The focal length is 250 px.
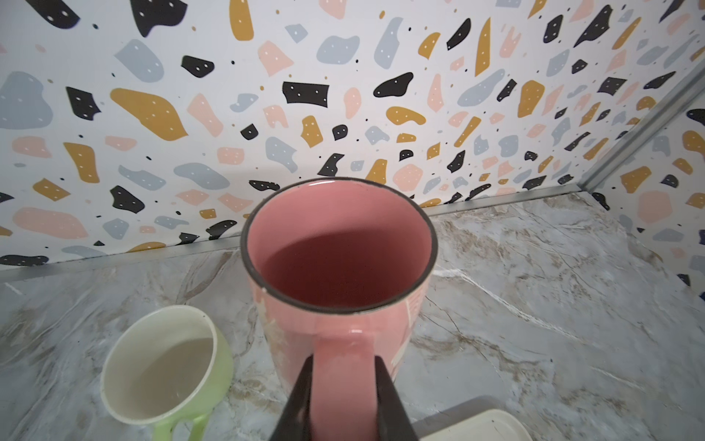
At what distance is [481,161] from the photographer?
458 mm

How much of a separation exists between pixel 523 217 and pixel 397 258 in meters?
0.48

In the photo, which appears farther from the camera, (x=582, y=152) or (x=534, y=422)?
(x=582, y=152)

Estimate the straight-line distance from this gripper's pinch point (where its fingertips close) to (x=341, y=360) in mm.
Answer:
20

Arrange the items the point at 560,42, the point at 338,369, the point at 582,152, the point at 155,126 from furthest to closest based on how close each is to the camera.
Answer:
1. the point at 582,152
2. the point at 560,42
3. the point at 155,126
4. the point at 338,369

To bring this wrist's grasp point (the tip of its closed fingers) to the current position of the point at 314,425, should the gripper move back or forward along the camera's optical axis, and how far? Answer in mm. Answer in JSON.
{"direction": "back", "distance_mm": 29}

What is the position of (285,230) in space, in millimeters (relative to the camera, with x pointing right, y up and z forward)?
(-35, 0, 140)

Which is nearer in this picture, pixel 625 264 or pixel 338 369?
pixel 338 369

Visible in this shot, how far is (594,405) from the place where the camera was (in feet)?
1.02

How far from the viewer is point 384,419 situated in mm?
64

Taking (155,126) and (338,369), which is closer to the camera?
(338,369)

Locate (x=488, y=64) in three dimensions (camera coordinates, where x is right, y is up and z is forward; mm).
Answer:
(183, 204, 321)

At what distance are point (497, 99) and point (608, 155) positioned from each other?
1.318ft

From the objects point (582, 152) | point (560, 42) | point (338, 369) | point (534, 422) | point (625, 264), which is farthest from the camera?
point (582, 152)

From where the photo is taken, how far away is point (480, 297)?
382 mm

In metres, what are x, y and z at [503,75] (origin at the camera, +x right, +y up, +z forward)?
(0.213, 0.200, 0.338)

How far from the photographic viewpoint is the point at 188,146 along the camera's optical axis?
0.29 meters

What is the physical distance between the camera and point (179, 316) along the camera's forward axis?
0.764 ft

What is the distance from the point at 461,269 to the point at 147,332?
41.2 cm

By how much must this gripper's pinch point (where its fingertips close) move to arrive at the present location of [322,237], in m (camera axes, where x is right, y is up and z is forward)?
(-0.016, 0.048, 0.063)

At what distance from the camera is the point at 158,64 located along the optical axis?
0.23 m

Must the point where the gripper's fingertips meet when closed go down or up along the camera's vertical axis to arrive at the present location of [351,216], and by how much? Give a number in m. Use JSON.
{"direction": "up", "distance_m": 0.060}

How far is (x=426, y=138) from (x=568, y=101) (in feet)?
0.82

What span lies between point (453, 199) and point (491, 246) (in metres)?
0.12

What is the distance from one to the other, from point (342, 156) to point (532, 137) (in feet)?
1.16

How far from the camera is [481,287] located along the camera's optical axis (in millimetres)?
391

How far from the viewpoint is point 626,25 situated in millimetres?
334
